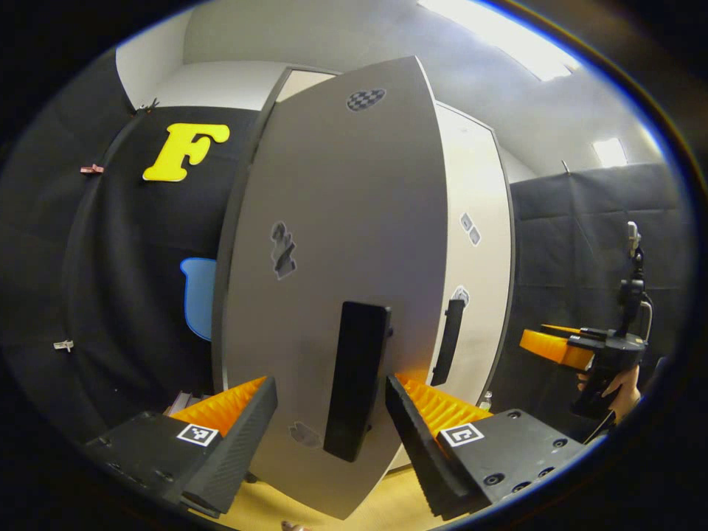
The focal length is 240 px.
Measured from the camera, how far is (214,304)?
0.282 metres

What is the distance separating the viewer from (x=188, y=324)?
0.676 metres

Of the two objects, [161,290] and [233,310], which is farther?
[161,290]

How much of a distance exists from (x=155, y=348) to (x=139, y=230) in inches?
19.94

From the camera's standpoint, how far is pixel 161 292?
0.632m

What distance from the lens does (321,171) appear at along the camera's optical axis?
213 millimetres

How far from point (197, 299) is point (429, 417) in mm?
859

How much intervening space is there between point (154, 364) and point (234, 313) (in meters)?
0.748

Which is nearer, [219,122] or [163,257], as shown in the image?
[163,257]

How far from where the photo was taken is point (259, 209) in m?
0.270

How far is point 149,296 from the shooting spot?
1.980 feet

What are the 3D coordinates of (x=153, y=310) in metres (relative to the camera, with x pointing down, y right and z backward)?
(0.185, -0.714, -0.608)

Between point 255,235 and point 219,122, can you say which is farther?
point 219,122

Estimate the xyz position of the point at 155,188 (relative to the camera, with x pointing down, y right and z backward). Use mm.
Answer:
(-346, -750, -622)

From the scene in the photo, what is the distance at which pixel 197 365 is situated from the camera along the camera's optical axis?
67.1 cm

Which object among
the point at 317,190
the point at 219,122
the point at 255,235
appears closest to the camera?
the point at 317,190

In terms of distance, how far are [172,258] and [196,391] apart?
60.3cm

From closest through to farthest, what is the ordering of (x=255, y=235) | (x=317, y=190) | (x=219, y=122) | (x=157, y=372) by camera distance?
(x=317, y=190) < (x=255, y=235) < (x=157, y=372) < (x=219, y=122)

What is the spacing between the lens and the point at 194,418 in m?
0.068

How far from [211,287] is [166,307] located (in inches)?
8.01

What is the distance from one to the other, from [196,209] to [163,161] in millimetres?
318

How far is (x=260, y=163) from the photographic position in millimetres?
291

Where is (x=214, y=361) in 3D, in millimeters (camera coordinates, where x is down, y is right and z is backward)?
(159, -198, -271)
